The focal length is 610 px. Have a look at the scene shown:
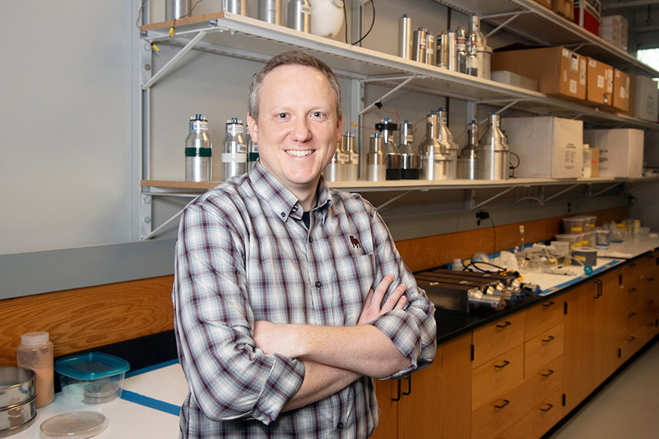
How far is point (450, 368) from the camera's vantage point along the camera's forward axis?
2293 millimetres

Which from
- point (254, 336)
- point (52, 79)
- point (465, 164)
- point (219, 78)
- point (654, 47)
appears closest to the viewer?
point (254, 336)

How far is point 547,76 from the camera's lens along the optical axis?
3602mm

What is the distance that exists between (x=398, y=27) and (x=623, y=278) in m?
2.47

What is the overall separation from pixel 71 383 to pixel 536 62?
312 centimetres

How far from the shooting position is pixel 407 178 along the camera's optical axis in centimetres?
269

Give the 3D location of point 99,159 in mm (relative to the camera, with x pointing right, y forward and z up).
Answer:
(-688, 1820, 180)

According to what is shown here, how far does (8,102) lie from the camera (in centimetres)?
161

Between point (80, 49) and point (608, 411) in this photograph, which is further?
point (608, 411)

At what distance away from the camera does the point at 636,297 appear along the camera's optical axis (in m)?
4.59

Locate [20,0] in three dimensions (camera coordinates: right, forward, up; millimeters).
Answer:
(-822, 1622, 583)

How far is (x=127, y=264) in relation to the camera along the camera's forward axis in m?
1.84

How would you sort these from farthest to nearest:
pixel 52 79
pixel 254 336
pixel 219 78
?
pixel 219 78, pixel 52 79, pixel 254 336

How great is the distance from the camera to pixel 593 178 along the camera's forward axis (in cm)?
441

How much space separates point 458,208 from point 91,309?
8.11 ft

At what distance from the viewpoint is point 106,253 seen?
1784mm

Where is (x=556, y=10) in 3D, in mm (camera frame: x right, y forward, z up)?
(1350, 3629, 1242)

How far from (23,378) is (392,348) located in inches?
35.3

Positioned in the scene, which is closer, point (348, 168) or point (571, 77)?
point (348, 168)

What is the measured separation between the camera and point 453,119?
11.8ft

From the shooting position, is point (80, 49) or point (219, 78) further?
point (219, 78)

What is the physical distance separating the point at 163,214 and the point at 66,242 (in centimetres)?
33

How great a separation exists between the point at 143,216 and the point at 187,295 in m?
0.88
